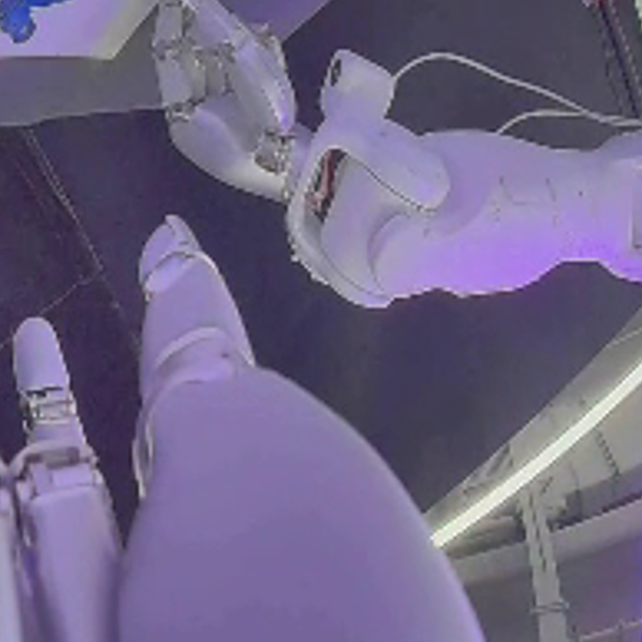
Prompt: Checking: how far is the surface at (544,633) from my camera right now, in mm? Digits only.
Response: 2120

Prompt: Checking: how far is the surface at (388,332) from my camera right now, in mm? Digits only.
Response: 1201

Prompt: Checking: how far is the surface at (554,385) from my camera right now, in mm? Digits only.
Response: 1353

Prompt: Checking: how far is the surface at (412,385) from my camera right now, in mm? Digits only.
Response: 1242

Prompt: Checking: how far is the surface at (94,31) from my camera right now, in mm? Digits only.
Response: 321

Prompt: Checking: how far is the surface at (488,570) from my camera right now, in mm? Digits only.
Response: 2879

